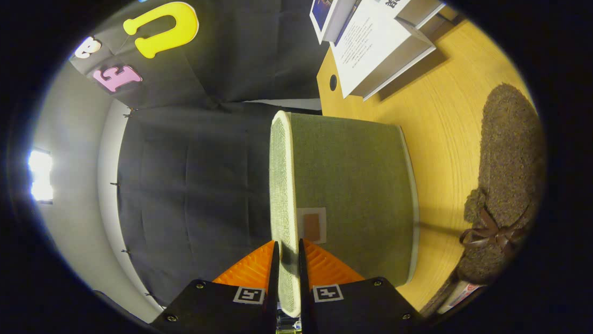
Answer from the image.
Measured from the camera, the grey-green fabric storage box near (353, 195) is 16.1 cm away.
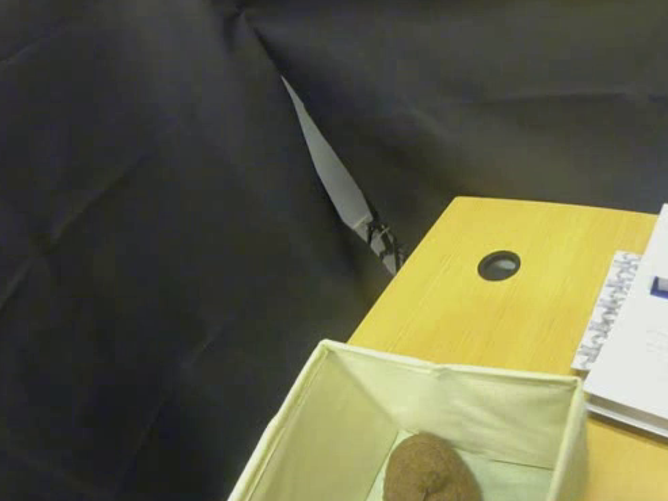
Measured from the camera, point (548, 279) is 49.7 cm away.
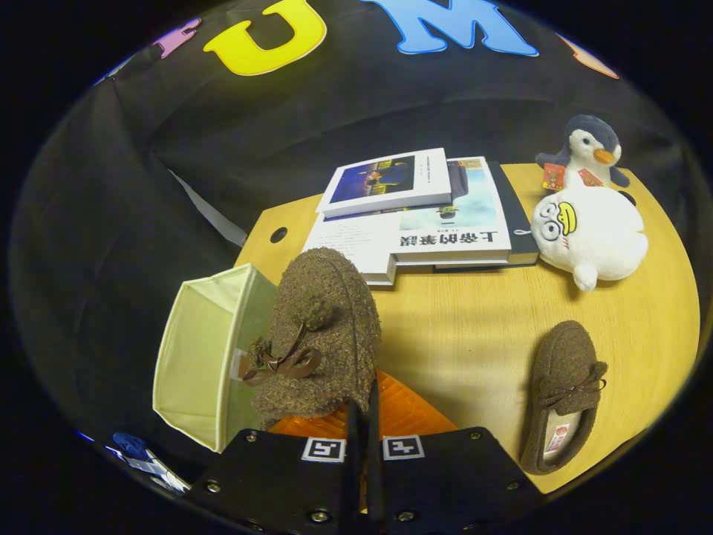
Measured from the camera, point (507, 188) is 35.5 cm away.
